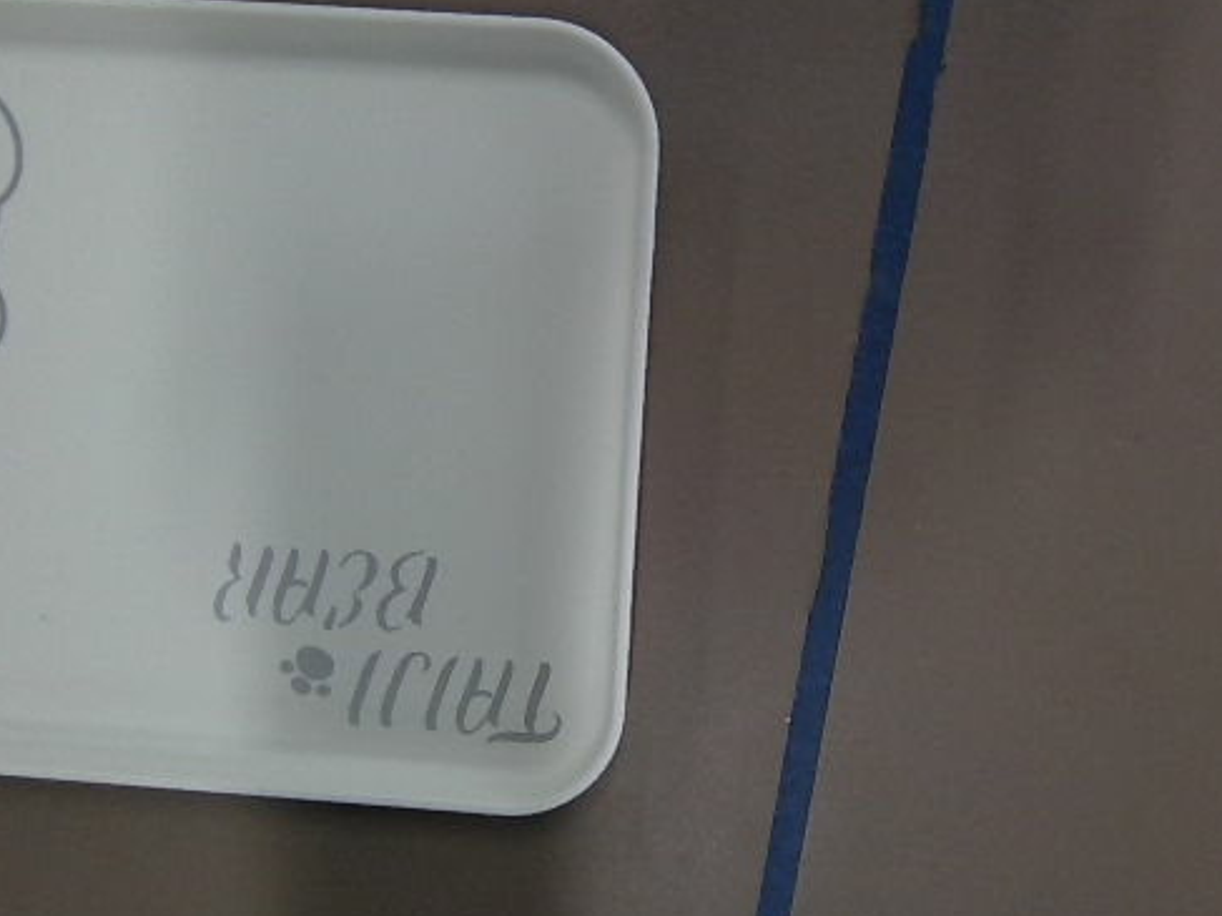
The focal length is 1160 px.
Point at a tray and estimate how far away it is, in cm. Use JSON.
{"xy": [272, 284], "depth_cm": 33.0}
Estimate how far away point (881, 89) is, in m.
0.320
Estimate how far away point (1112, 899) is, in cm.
34.7
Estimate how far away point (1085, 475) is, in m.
0.331
